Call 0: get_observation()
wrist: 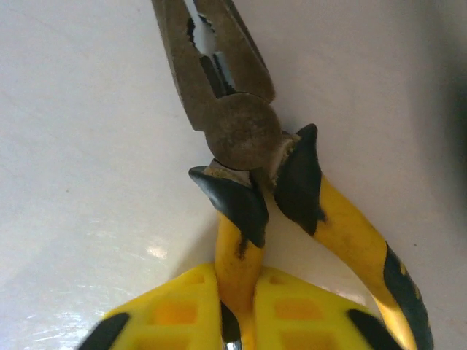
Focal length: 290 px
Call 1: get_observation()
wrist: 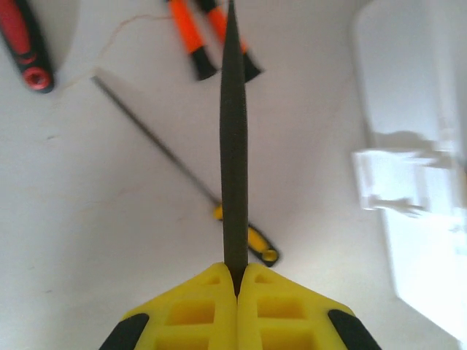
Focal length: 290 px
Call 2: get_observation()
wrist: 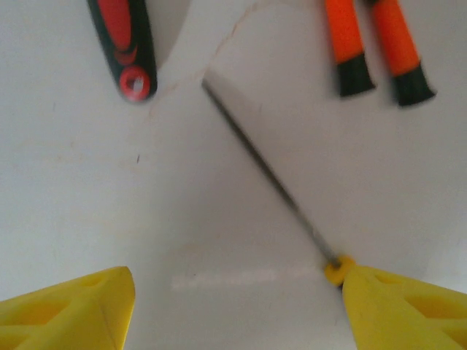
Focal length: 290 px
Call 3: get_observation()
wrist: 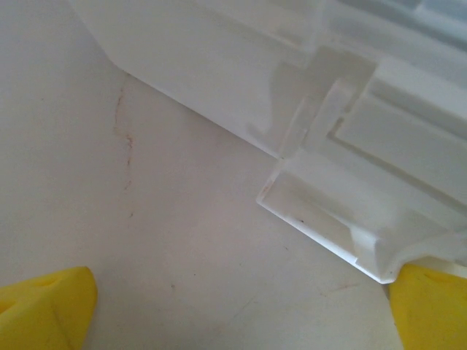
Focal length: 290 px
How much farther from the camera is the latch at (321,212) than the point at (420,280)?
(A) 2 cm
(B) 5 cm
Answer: A
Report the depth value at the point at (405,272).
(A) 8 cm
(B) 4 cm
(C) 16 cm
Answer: A
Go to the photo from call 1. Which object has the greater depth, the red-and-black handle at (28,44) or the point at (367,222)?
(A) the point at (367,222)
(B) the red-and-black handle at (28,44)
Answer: A
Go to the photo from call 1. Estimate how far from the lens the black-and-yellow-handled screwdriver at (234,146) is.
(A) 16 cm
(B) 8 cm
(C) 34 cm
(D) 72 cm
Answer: B
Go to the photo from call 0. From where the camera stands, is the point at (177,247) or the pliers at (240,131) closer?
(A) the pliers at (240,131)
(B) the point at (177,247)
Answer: A
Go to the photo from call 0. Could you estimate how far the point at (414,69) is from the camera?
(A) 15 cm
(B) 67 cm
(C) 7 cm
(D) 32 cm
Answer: C
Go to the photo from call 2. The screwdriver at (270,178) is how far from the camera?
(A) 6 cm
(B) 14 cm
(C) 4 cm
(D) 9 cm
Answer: B
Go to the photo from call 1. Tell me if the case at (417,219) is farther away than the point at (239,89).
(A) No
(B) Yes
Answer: B
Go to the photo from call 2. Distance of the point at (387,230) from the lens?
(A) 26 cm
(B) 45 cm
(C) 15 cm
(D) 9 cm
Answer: C
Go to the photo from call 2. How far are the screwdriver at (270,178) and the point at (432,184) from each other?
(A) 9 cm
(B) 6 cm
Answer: A
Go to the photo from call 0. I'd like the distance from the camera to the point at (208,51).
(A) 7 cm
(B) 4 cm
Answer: A
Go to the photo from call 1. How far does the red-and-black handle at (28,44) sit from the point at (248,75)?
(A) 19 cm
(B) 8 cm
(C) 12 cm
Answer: C
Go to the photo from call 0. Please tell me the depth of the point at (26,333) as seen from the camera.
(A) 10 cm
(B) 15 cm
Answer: A
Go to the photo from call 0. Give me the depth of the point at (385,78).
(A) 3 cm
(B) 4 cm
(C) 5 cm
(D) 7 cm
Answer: D
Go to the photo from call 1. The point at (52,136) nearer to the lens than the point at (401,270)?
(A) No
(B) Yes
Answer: B
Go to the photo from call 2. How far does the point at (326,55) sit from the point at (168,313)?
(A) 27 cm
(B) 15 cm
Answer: B
